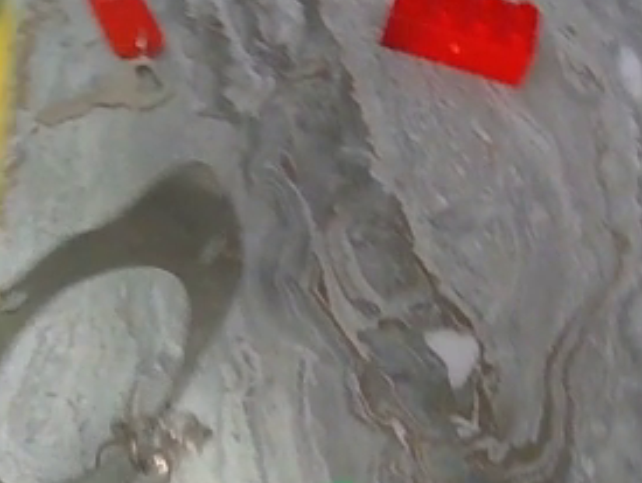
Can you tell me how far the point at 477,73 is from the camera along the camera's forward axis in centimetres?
39.5

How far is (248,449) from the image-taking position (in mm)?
285

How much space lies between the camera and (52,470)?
0.887ft

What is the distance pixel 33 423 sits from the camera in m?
0.277

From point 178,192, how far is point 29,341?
0.078 metres

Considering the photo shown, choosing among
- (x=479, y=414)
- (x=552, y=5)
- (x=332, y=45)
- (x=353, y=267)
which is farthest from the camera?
(x=552, y=5)

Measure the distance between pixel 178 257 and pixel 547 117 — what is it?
0.173m

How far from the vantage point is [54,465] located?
271 mm

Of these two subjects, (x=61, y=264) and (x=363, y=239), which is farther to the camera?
(x=363, y=239)

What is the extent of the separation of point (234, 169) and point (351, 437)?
0.113 m

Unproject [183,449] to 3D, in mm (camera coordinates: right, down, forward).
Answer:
(-43, 64, 282)

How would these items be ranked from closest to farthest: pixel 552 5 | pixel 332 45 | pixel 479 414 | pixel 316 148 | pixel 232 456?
1. pixel 232 456
2. pixel 479 414
3. pixel 316 148
4. pixel 332 45
5. pixel 552 5

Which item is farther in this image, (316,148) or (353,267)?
(316,148)

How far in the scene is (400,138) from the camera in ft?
1.211

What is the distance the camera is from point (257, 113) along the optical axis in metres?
0.363

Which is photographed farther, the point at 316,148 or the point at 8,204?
the point at 316,148

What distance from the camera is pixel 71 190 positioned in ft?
1.073

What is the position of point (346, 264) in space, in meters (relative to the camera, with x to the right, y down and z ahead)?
(0.009, 0.008, 0.330)

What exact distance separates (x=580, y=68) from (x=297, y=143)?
0.467ft

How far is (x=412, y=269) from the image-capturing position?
0.335m

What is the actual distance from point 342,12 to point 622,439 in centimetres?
21.4

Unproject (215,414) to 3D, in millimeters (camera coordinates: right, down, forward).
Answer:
(-34, 55, 290)

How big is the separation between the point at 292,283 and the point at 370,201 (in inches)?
1.94
